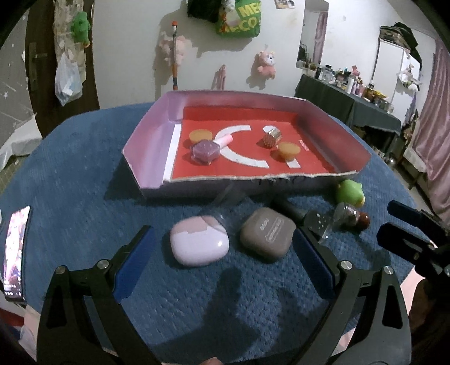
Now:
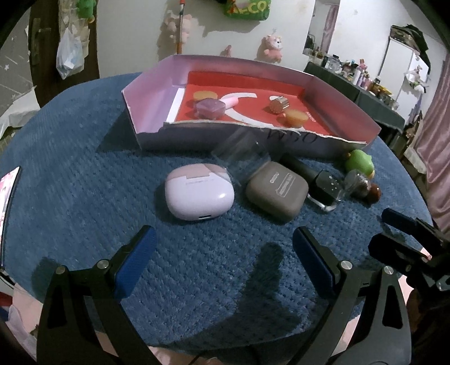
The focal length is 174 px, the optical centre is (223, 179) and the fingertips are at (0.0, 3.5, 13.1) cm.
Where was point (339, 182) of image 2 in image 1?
[327, 219]
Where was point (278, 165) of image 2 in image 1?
[269, 210]
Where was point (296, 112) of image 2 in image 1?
[289, 144]
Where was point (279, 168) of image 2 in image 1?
[269, 213]
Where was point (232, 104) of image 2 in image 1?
[227, 142]
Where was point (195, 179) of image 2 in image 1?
[195, 233]
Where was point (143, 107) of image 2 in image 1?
[142, 150]
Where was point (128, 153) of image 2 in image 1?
[134, 202]
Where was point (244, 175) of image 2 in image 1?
[238, 219]
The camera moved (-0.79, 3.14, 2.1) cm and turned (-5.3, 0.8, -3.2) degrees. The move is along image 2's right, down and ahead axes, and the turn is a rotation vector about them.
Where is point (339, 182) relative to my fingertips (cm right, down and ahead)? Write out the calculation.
In image 1: (327, 219)
Lens distortion: too large to triangulate
Depth: about 14.9 cm
Right of the camera: about 11.9 cm
Down from the camera: about 0.3 cm
From the fingertips = (right, down, depth) - fingertips = (11.9, 0.3, 14.9) - (0.0, 3.5, 13.1) = (11.9, -3.2, 1.8) cm
If I closed now, would that point be between the fingertips? no
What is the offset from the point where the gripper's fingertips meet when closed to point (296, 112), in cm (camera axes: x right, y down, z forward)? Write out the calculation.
In image 1: (289, 144)
Lens distortion: too large to triangulate
Depth: about 24.6 cm
Right of the camera: about 11.7 cm
Down from the camera: about -10.8 cm
From the fingertips = (right, down, depth) - fingertips = (11.7, -10.8, 24.6) - (0.0, 3.5, 13.1) = (11.7, -14.3, 11.5) cm
If I closed now, would that point be between the fingertips? no
